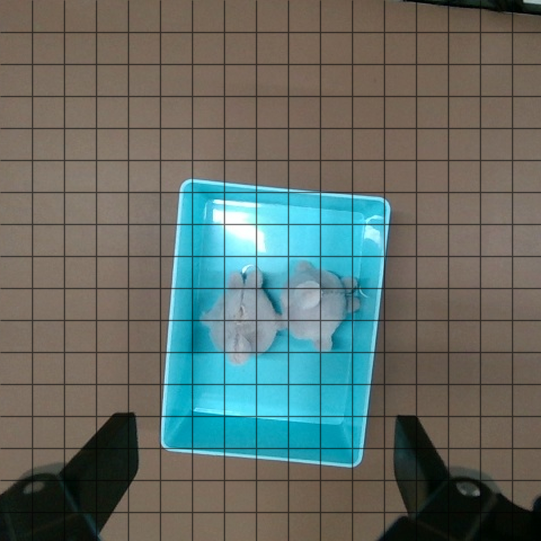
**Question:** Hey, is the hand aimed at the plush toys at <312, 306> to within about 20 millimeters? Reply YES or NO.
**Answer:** NO

